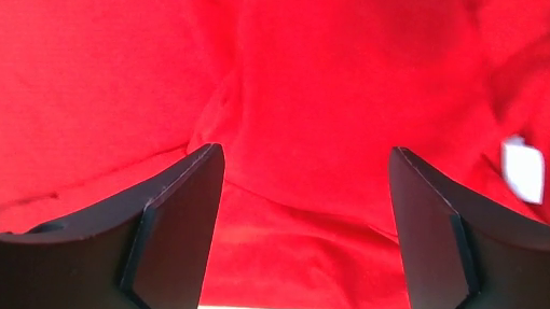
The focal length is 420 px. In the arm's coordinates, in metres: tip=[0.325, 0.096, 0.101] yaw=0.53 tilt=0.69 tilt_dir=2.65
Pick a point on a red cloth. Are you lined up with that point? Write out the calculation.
Red cloth: pixel (313, 9)
Going straight down, the gripper lands at: (365, 98)
Error right in the picture: about -0.029 m
Error up in the picture: about 0.044 m
Picture right, in the arm's axes = (cos(yaw), sin(yaw)) = (cos(0.53), sin(0.53)) = (0.863, 0.506)
Picture up, in the arm's axes = (-sin(yaw), cos(yaw)) = (-0.506, 0.863)
Move = error right * picture right + error up * picture up = -0.029 * (0.863, 0.506) + 0.044 * (-0.506, 0.863) = (-0.047, 0.023) m
Goal = tip + move = (0.325, 0.096) + (-0.047, 0.023) = (0.278, 0.119) m
Length of the move = sqrt((-0.047)^2 + 0.023^2) = 0.052 m
Lined up (within 0.02 m)? 0.052 >= 0.02, so no
